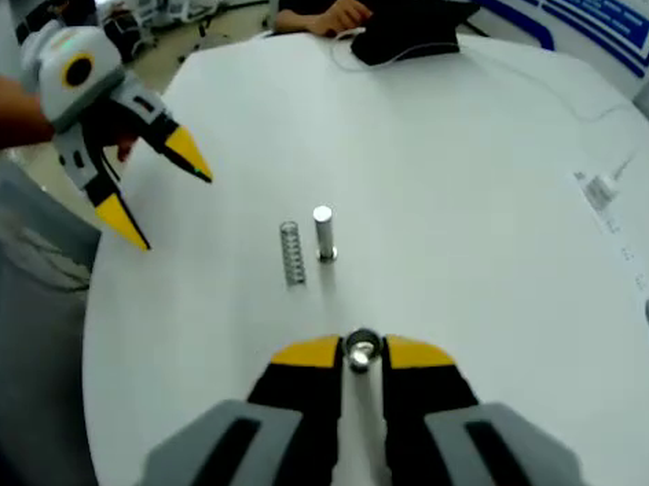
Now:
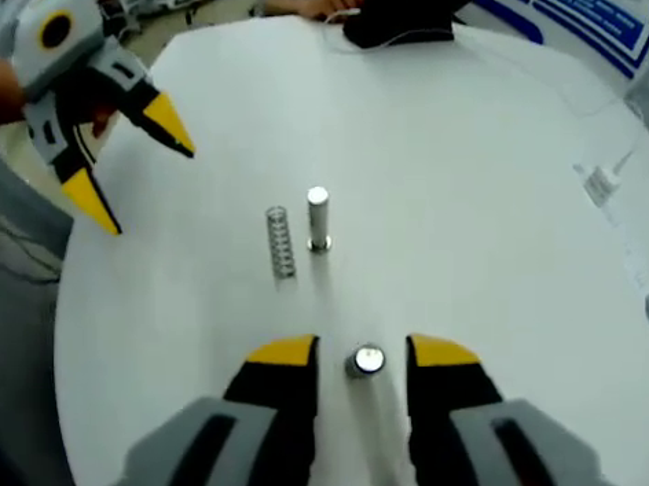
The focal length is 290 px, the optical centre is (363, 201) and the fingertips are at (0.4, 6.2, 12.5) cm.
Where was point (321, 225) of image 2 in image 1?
[326, 239]
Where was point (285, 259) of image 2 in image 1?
[296, 268]
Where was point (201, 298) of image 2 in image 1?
[223, 305]
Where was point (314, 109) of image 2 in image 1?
[323, 127]
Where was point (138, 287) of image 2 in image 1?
[165, 297]
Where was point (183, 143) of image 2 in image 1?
[202, 171]
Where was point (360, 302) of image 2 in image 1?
[364, 306]
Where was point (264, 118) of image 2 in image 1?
[276, 138]
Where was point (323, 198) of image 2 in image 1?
[328, 216]
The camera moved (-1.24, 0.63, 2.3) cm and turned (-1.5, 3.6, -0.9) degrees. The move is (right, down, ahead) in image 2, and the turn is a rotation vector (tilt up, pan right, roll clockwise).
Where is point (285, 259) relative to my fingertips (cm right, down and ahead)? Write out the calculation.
Match in image 1: (296, 268)
Lens distortion: small
Corrected for the turn = (296, 268) rotated by (1.5, -3.6, 0.9) degrees = (276, 260)
Disparity in x = 276 - 285 = -9 px, too small to triangulate
Estimated depth ~ 18.8 cm
Right of the camera ~ -5.3 cm
Down from the camera ~ 3.9 cm
From the fingertips = (right, down, depth) - fingertips = (-5.3, 3.9, 18.8) - (0.4, 6.2, 12.5) = (-5.7, -2.3, 6.3) cm
Between the fingers? no
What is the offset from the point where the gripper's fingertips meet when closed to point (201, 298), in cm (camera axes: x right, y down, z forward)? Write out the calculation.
Match in image 1: (223, 305)
Lens distortion: too large to triangulate
Estimated depth ~ 16.8 cm
Right of the camera ~ -11.1 cm
Down from the camera ~ 6.6 cm
From the fingertips = (right, down, depth) - fingertips = (-11.1, 6.6, 16.8) - (0.4, 6.2, 12.5) = (-11.5, 0.4, 4.3) cm
Between the fingers? no
